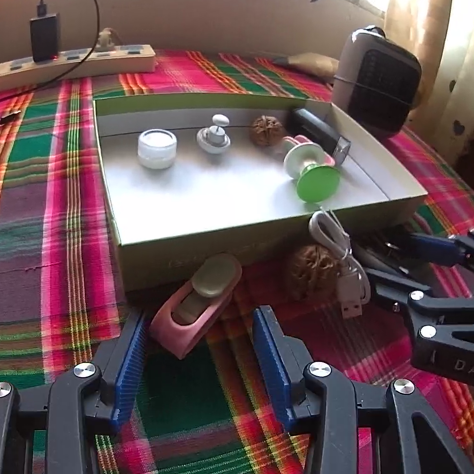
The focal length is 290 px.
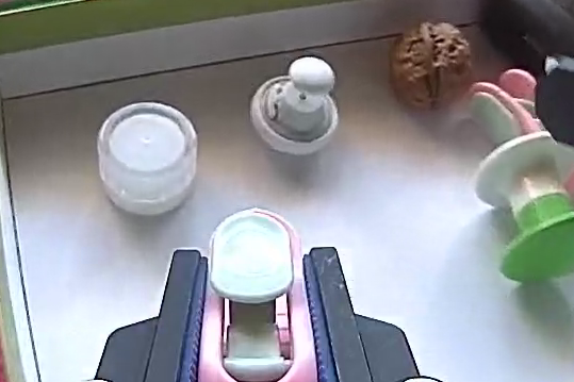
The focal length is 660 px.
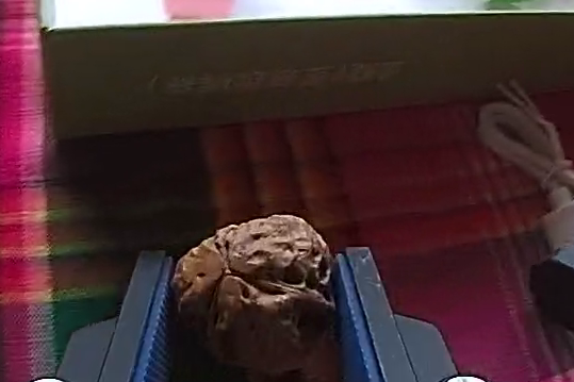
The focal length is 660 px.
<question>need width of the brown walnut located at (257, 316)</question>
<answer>About 2.6 centimeters.</answer>
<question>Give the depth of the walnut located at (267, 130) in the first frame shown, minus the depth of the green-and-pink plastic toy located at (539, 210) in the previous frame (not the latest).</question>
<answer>5.8 centimeters.</answer>
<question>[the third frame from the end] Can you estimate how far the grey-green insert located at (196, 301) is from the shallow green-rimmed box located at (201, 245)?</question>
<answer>About 2.4 centimeters.</answer>
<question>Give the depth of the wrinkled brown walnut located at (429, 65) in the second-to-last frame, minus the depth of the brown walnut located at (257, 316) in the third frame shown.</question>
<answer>10.1 centimeters.</answer>
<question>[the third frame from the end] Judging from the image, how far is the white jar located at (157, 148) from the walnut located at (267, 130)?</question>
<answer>About 9.4 centimeters.</answer>
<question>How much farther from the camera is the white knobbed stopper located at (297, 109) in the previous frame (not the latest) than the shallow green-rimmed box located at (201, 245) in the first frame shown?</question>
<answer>6.0 centimeters.</answer>
